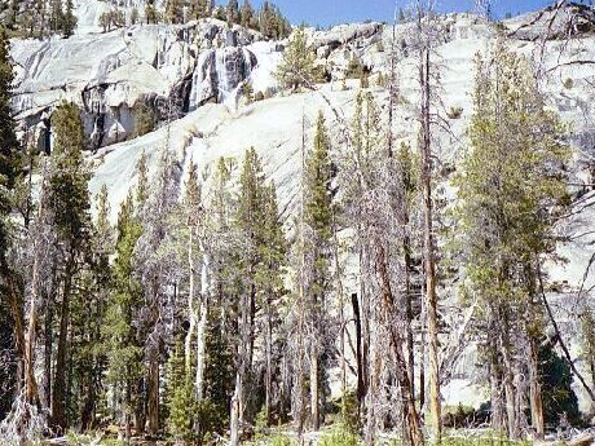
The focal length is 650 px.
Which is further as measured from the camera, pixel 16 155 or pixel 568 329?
pixel 568 329

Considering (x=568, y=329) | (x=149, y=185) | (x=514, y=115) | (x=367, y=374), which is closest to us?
(x=367, y=374)

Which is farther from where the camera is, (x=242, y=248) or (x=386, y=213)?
(x=242, y=248)

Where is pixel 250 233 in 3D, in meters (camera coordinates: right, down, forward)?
(-2.72, 0.58, 37.31)

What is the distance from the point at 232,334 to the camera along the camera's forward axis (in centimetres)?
4154

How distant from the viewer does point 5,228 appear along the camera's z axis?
2475 cm

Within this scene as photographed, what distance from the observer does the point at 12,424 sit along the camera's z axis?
18768mm

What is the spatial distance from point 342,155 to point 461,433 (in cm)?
1631

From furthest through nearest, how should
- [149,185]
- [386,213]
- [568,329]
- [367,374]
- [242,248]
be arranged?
1. [149,185]
2. [242,248]
3. [568,329]
4. [367,374]
5. [386,213]

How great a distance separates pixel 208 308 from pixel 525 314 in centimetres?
1898

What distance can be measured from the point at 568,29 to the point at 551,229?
48.0 feet

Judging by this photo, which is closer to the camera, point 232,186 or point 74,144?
point 74,144

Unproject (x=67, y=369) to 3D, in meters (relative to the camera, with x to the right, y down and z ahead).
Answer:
(-16.57, 10.53, 46.84)

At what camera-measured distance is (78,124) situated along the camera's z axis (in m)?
30.2

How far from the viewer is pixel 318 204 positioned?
36142 mm

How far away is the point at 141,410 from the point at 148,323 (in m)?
13.4

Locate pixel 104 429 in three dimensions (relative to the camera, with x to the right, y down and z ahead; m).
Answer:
(-10.68, 11.40, 36.05)

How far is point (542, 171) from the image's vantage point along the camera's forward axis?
22.5 metres

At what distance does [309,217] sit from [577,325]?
52.2 feet

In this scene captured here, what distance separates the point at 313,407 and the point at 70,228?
13970 mm

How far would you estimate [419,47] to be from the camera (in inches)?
695

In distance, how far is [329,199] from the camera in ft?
122

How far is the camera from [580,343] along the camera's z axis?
120 ft
